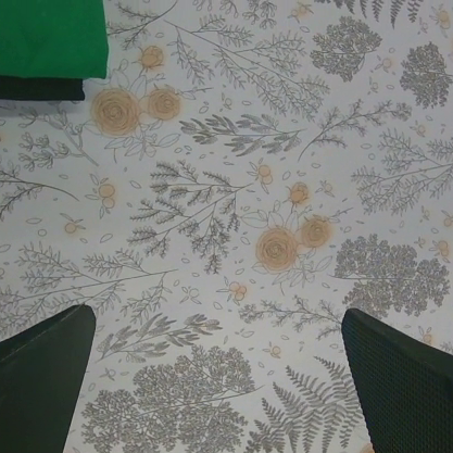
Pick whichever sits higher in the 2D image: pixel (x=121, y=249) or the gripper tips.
Pixel (x=121, y=249)
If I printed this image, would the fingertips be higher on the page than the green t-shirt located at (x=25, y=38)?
Nope
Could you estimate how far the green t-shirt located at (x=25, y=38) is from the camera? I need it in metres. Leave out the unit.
0.270
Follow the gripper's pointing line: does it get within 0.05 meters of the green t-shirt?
Nope
